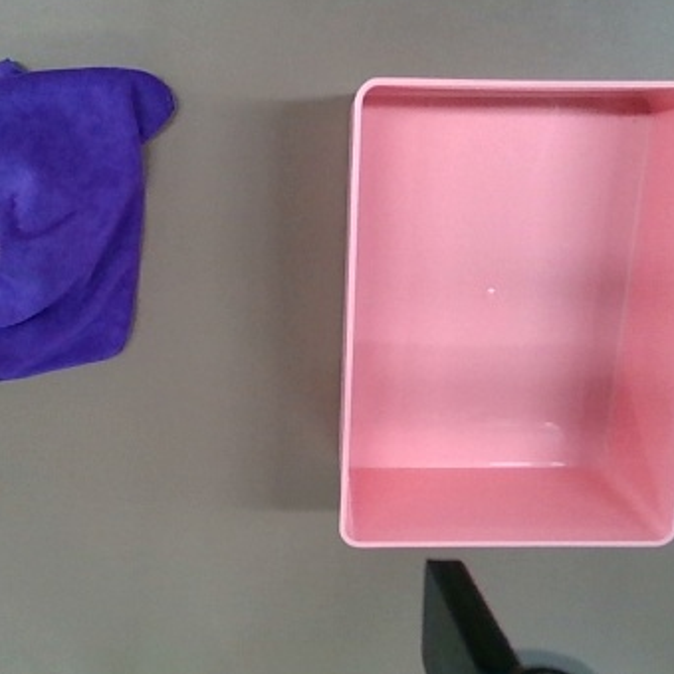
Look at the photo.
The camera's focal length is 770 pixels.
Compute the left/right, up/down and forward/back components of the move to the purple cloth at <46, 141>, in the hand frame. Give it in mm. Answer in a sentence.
Measured from the fingertips in the gripper frame, the purple cloth at <46, 141> lies 136 mm to the left, 124 mm up and 403 mm forward.
